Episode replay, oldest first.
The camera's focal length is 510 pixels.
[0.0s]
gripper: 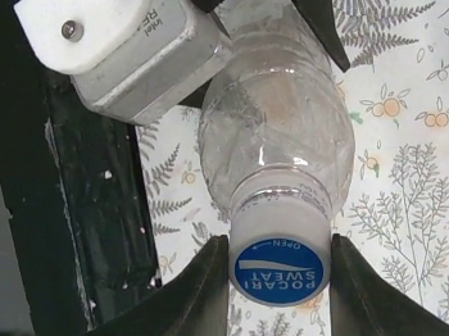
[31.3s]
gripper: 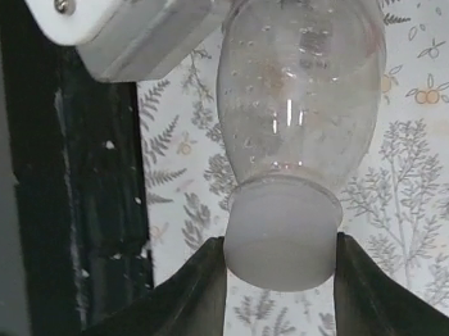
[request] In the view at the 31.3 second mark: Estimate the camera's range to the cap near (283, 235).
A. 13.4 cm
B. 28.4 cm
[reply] A
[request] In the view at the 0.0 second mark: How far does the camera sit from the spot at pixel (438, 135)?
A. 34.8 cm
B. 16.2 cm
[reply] A
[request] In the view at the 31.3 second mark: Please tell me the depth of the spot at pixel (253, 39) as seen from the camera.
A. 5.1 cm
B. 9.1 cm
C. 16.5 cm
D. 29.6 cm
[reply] C
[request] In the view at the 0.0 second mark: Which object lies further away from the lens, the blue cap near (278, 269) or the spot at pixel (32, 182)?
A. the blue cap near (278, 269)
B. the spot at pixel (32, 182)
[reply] B
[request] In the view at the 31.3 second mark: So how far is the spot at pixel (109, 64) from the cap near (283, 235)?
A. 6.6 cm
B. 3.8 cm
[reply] A
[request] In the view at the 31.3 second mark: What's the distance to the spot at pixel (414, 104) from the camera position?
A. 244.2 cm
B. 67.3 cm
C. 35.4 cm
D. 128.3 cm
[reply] C
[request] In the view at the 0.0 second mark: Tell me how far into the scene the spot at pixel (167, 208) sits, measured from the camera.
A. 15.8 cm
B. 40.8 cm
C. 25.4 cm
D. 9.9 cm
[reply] B
